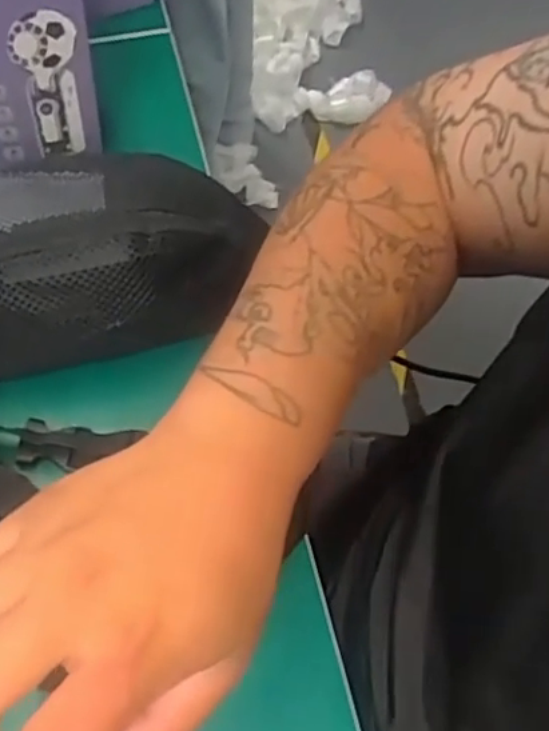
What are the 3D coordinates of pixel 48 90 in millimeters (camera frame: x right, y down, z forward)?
(-150, -180, 471)

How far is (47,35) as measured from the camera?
0.44m

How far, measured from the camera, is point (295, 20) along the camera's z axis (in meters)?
1.68

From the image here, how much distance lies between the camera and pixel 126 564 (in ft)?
0.83

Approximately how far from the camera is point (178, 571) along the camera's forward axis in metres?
0.26

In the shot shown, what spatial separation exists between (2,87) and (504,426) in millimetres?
361

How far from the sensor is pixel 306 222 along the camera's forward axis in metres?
0.38

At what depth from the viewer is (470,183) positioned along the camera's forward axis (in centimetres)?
37.1

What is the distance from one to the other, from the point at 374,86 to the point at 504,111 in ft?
4.37

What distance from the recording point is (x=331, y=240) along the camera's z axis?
14.38 inches

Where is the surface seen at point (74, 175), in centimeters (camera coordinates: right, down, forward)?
(-12.8, -11.9, 45.3)

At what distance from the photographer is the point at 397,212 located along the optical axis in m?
0.38

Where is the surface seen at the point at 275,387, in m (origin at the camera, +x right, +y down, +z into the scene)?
(-0.002, 0.009, 0.310)

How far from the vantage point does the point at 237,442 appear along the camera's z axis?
0.956ft

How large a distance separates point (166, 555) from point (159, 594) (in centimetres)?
1.4
